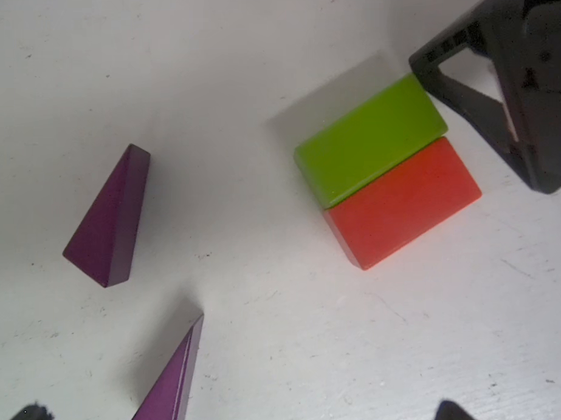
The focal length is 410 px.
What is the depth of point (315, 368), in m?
0.203
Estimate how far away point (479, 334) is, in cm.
19.6
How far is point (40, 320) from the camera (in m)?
0.218
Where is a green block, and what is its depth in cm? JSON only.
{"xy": [375, 137], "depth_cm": 17.9}
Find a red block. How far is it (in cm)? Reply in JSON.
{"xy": [427, 188], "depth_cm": 17.5}
